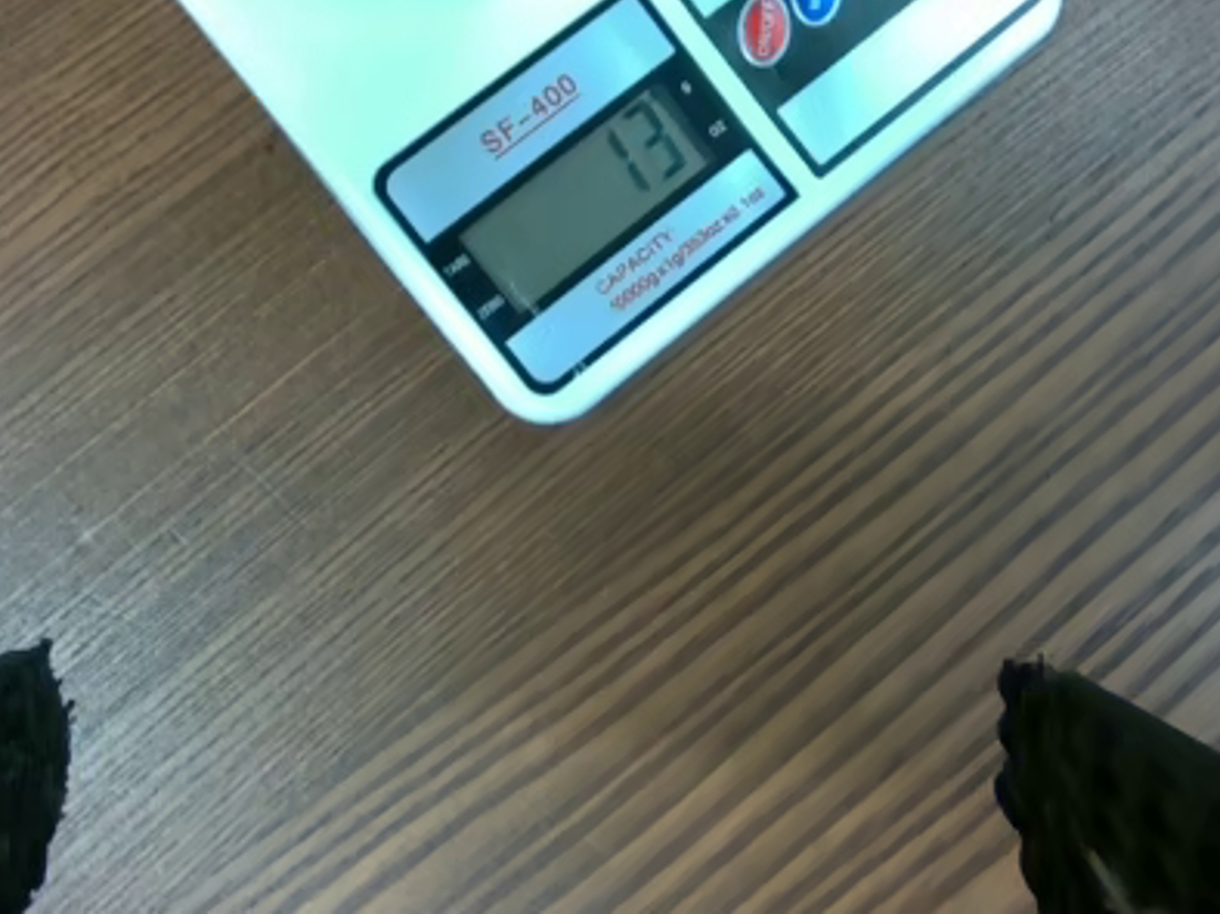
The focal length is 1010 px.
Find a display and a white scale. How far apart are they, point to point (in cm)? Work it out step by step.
Display: pixel (633, 159), depth ≈ 20.2 cm
White scale: pixel (586, 106), depth ≈ 20.1 cm
Difference in the image plane ≈ 1.4 cm
Depth difference = 20.2 − 20.1 = 0.1 cm
Straight-line distance = √(difference in the image plane² + depth difference²) = √(1.4² + 0.1²) = 1.4 cm
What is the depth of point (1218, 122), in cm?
23.0
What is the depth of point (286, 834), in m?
0.20
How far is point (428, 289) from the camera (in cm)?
19.7
